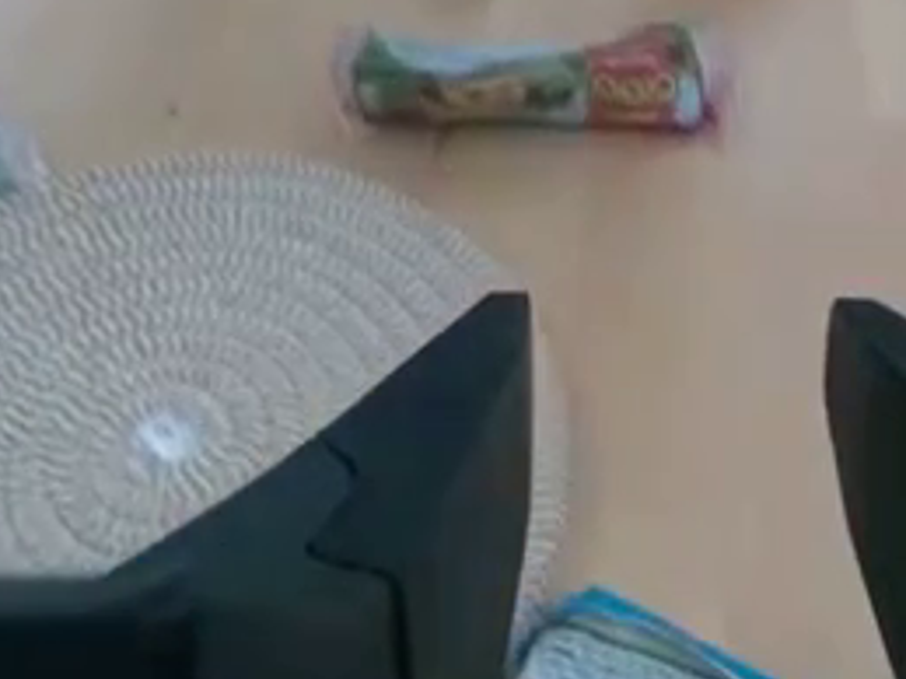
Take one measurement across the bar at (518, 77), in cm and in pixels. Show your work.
Real span ≈ 12.5 cm
Edges: (341, 77), (718, 77)
Apparent span = 718 - 341 = 377 px
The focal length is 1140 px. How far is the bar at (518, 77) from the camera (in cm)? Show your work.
Distance = focal length · real span / apparent span = 1140 · 12.5 / 377 = 37.8 cm
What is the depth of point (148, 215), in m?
0.328
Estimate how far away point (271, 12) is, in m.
0.410
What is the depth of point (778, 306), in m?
0.338
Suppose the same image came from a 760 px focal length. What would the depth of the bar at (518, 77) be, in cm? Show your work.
Distance = focal length · real span / apparent span = 760 · 12.5 / 377 = 25.2 cm
